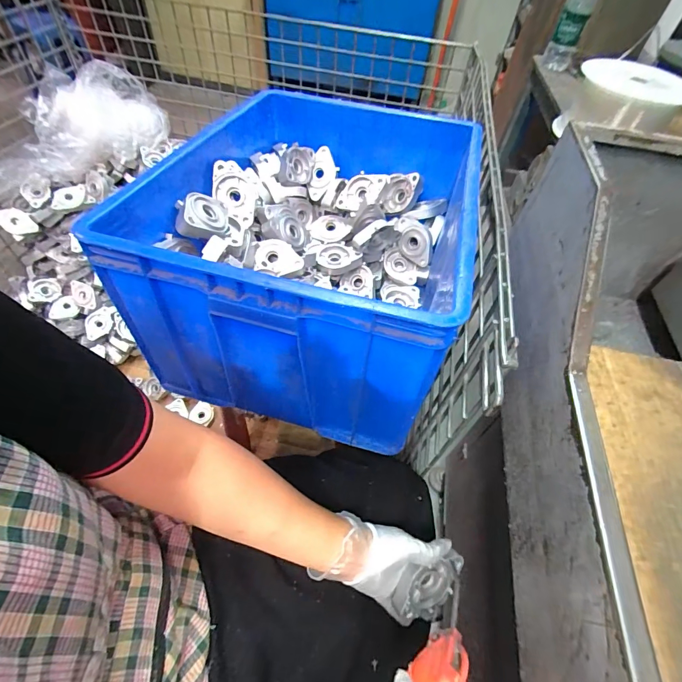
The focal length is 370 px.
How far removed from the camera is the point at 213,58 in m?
1.030

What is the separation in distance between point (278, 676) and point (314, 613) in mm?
65

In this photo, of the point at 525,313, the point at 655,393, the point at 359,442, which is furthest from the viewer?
the point at 359,442

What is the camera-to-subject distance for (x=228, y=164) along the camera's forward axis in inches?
23.09

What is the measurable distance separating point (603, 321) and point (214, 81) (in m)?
1.169

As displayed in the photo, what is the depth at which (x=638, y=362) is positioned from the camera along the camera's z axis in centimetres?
39.9

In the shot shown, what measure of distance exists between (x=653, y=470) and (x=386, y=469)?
29.4 cm

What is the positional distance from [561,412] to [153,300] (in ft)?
1.469

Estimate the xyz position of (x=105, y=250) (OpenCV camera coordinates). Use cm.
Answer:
(-24.4, -9.4, 38.8)

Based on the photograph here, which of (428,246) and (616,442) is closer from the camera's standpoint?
(616,442)

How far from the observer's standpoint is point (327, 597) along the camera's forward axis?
1.465 ft

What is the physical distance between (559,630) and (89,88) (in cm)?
146.4

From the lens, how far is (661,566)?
0.271 m

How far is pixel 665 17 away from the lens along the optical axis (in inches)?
73.05

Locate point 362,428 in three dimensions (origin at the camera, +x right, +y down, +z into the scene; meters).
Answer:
(0.031, 0.126, 0.541)

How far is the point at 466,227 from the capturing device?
44.9cm

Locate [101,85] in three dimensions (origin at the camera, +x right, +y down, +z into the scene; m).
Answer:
(-0.668, -0.713, 1.045)

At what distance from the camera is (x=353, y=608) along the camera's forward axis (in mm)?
453

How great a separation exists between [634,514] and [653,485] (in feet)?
0.126

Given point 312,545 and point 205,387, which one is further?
point 205,387

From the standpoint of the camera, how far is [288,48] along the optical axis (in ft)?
3.298

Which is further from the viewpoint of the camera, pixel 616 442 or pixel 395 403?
pixel 395 403

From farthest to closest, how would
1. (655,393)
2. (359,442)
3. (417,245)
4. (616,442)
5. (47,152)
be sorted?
(47,152)
(417,245)
(359,442)
(655,393)
(616,442)
